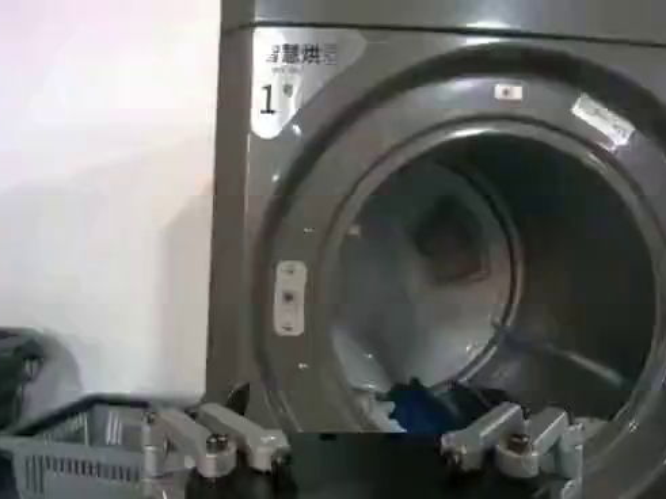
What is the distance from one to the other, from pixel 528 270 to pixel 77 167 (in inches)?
4.77

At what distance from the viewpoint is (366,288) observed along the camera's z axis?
114mm

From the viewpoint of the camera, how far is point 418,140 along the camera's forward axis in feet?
0.17

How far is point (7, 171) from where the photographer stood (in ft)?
0.40

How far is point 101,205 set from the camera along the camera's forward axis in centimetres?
12.2

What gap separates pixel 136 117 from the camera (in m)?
0.12

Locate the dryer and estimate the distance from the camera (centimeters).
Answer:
[286, 286], 4.9 centimeters

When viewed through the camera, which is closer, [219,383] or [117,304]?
[219,383]

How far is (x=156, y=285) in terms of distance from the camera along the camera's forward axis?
12.2 centimetres

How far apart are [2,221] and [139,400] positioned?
63 mm

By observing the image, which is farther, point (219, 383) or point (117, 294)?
point (117, 294)

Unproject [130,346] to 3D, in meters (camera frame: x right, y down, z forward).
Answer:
(-0.056, 0.027, 0.122)

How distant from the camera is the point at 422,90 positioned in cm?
5.0

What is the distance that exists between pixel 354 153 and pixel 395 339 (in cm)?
7.4

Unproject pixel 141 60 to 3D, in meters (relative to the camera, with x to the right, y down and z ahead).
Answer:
(-0.053, -0.052, 0.123)

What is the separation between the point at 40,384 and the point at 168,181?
67 mm

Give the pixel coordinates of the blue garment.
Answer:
(436, 404)

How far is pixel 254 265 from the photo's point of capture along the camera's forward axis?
4.8 cm
